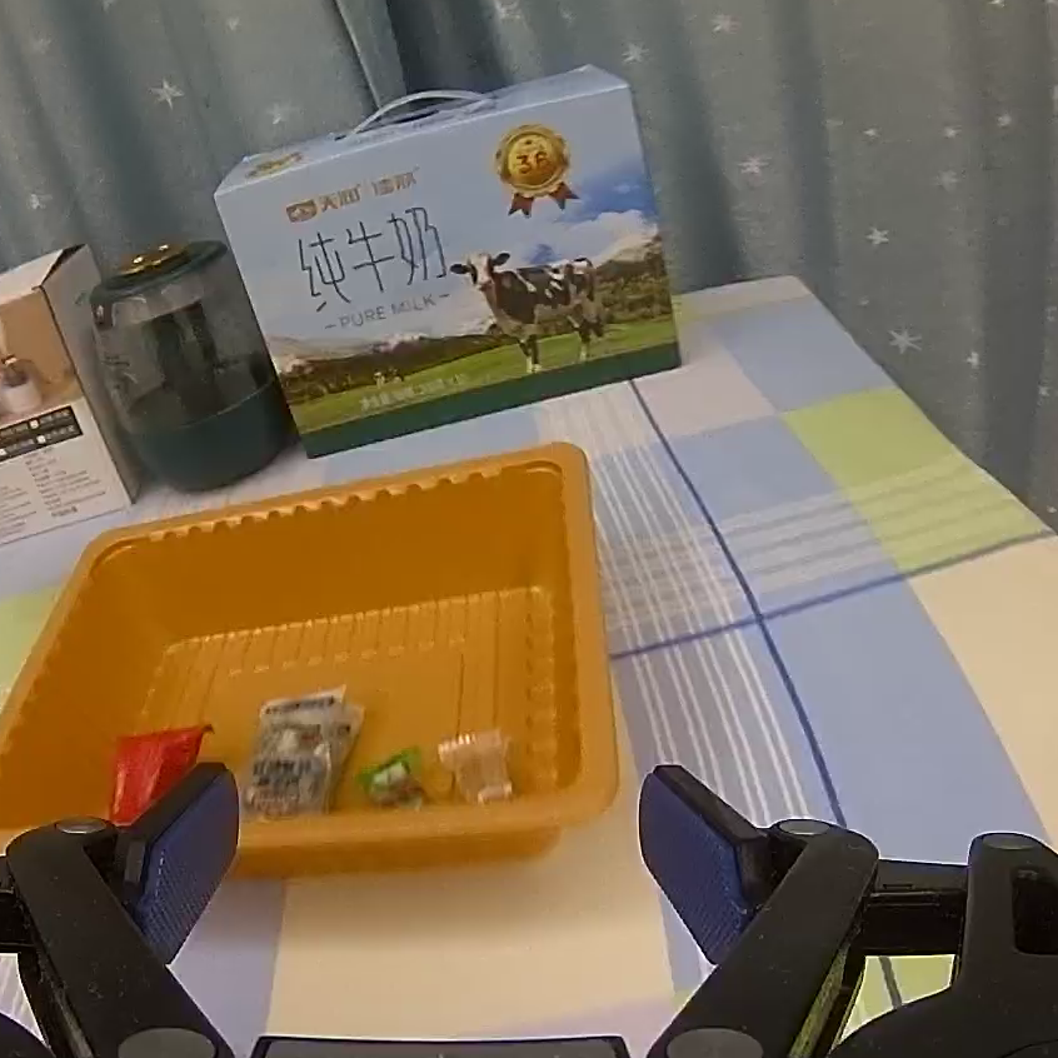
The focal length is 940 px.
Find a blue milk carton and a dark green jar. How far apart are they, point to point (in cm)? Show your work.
Blue milk carton: pixel (452, 297), depth ≈ 60.2 cm
Dark green jar: pixel (190, 377), depth ≈ 62.3 cm
Gap across the image ≈ 18.6 cm
Depth gap = 62.3 − 60.2 = 2.1 cm
Distance = √(gap across the image² + depth gap²) = √(18.6² + 2.1²) = 18.7 cm
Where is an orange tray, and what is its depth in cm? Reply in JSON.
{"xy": [318, 558], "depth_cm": 47.7}
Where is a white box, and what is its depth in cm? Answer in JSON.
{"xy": [9, 408], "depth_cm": 62.9}
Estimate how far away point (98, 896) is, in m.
0.078
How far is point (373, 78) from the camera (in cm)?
66.2
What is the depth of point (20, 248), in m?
0.783
